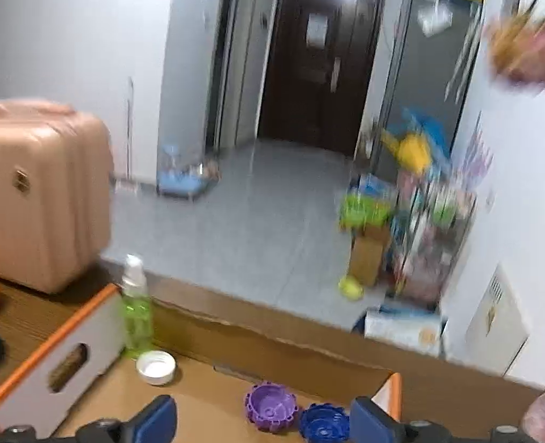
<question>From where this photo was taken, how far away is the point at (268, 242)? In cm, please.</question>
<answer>243.3</answer>
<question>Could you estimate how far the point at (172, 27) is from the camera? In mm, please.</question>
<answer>2473</answer>
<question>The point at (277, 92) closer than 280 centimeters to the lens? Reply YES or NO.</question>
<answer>NO</answer>
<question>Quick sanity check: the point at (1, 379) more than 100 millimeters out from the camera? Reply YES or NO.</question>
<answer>YES</answer>
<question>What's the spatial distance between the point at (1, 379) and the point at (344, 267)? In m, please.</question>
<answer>2.073</answer>
